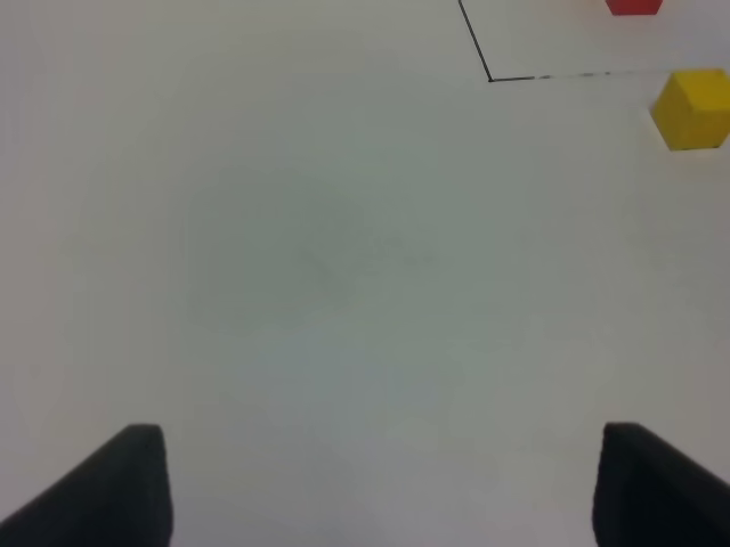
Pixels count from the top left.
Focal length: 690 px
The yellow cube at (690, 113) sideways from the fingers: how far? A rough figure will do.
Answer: Right: 0.21 m
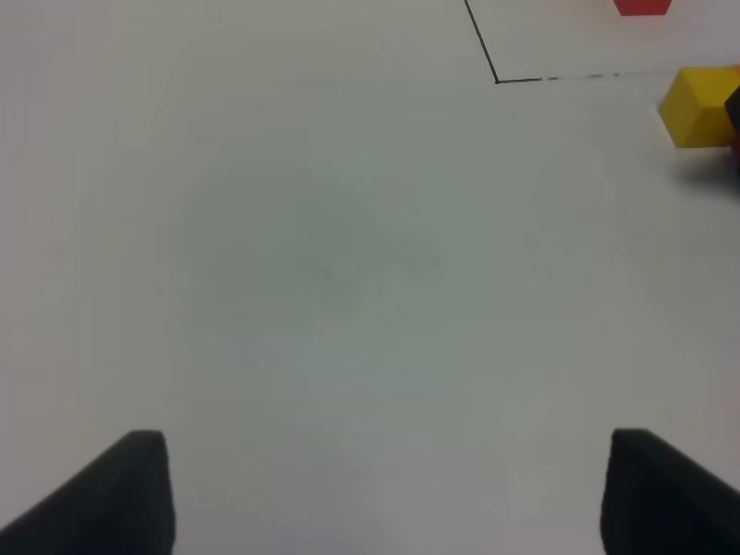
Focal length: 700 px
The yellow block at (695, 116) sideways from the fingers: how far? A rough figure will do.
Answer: Right: 0.21 m
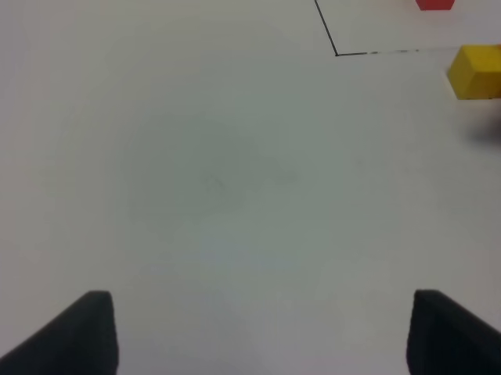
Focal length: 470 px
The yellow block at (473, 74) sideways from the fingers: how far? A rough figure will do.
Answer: Right: 0.21 m
